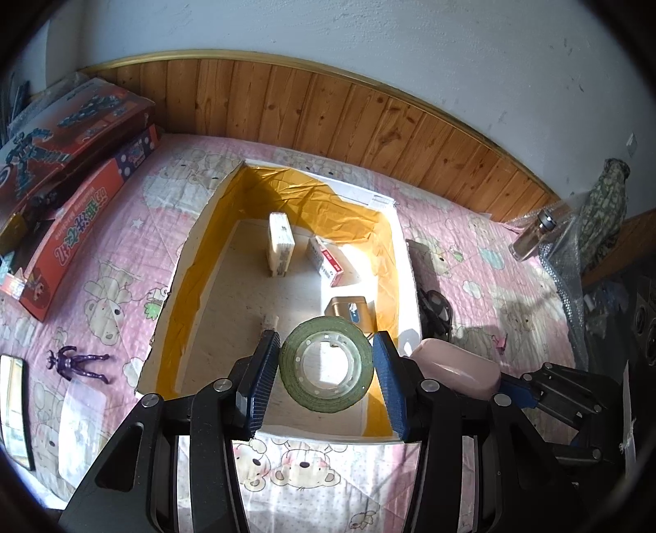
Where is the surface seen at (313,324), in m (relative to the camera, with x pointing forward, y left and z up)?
(0.122, 0.005, -0.026)

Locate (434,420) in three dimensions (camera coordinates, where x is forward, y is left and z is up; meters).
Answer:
(0.061, -0.033, -0.044)

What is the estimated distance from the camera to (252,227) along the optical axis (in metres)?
0.390

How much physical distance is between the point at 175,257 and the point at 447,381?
35.9 centimetres

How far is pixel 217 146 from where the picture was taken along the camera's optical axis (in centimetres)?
50.2

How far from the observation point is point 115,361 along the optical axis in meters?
0.214

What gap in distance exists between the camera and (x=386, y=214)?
0.347 m

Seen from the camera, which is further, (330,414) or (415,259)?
(415,259)

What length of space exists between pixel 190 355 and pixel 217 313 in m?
0.065

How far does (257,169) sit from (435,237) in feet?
1.346

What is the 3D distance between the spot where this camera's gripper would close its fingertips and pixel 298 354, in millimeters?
20

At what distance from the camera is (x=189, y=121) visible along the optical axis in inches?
19.68

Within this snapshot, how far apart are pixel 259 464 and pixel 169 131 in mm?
743

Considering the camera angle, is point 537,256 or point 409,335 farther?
point 537,256

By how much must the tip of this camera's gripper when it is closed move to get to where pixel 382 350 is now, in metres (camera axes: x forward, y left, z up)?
(-0.027, -0.025, 0.001)

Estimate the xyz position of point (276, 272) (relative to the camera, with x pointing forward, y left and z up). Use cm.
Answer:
(34.2, 6.6, 0.0)

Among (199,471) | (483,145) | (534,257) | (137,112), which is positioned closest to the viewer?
(199,471)

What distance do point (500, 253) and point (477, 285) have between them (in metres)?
0.222

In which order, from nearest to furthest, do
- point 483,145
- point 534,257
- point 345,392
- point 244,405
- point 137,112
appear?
point 244,405, point 345,392, point 137,112, point 483,145, point 534,257

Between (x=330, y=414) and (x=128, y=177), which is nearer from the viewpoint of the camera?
(x=330, y=414)

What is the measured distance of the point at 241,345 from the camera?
0.928ft

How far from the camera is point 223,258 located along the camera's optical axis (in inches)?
13.39

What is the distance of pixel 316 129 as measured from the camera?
54.0 cm

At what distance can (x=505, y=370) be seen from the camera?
1.206 ft

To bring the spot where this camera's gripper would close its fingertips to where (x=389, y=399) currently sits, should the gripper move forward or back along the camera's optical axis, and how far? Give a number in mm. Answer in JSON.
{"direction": "back", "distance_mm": 44}

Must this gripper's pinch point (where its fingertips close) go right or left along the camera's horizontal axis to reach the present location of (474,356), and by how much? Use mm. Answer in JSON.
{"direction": "right", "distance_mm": 84}

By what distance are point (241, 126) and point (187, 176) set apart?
211 mm
